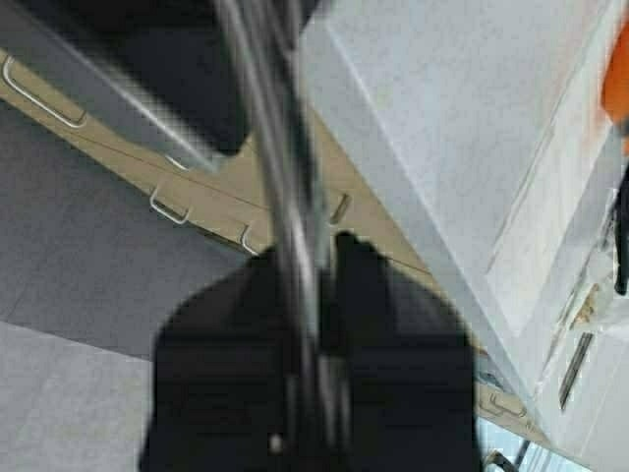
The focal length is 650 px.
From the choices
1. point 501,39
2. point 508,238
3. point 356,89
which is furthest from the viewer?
point 508,238

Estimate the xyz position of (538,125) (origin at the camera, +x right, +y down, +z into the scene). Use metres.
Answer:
(0.171, -0.099, 0.498)

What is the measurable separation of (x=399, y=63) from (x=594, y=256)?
0.878 m

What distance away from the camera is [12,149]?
1.025 meters

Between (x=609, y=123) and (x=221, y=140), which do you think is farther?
(x=609, y=123)

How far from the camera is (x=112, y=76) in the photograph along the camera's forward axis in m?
0.158

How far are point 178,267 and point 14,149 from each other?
49.1cm

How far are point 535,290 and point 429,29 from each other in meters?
0.493

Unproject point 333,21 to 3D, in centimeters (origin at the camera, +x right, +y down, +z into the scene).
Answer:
(0.6, -8.1, 22.5)

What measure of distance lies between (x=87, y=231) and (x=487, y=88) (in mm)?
974

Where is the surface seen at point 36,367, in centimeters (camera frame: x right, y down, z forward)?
(-50.7, 20.7, 117.6)

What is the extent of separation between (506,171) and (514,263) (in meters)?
0.144

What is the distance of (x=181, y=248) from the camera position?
4.686ft

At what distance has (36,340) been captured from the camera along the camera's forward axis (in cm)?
116.0

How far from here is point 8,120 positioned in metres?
1.007

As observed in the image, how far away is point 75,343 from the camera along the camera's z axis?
4.079 feet

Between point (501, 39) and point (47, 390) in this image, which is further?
point (47, 390)

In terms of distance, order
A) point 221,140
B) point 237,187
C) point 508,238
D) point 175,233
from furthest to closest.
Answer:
1. point 175,233
2. point 237,187
3. point 508,238
4. point 221,140

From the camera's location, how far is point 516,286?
2.075 feet

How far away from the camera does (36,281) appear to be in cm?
113.9

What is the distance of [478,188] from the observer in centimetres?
43.0

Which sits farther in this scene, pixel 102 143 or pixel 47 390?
pixel 47 390

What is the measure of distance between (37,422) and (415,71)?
1.165 m
